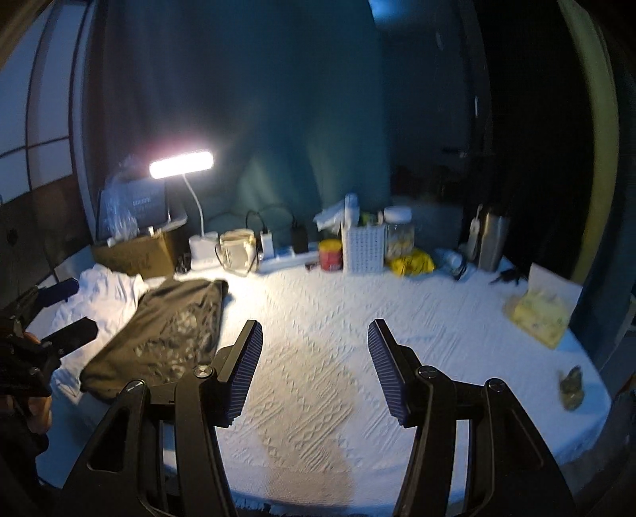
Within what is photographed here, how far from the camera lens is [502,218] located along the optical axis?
19.24 inches

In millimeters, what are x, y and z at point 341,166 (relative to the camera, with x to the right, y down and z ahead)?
(65, -240, 606)

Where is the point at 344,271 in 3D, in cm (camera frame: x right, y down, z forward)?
(7.3, 3.1, 62.3)

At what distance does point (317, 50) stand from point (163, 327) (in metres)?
0.702

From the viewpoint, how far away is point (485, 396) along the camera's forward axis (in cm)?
5.8

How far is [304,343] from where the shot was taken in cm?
40.3

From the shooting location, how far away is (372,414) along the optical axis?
0.262 meters

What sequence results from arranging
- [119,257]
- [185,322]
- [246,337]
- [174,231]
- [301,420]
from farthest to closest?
[174,231]
[119,257]
[185,322]
[301,420]
[246,337]

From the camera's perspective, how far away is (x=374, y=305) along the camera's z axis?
48.0 cm

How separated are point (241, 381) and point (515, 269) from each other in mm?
742

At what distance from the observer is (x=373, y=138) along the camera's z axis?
553 millimetres

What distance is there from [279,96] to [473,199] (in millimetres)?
596

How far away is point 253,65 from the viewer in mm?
450

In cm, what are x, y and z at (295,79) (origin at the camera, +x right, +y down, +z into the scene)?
(-4.9, -43.0, 47.4)

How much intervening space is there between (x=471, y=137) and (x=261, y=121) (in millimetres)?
644

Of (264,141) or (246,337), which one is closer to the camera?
(246,337)

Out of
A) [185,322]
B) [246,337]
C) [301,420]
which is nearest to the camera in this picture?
[246,337]

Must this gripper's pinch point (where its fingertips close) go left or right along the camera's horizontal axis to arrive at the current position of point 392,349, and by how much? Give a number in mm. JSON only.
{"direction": "right", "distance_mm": 28}

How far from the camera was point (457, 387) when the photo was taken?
2.57 inches

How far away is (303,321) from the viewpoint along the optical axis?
0.458 metres

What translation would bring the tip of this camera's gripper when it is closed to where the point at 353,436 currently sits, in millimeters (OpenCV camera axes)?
(43, 177, 109)

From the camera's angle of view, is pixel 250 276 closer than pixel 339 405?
No

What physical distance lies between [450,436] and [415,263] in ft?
1.887

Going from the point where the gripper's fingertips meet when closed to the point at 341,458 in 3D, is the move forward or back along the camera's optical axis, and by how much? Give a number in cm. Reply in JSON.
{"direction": "forward", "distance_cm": 8.3}

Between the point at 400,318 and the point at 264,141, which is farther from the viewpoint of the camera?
the point at 264,141

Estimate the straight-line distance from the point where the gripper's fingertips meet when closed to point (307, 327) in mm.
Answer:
323

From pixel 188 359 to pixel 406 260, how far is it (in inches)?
20.75
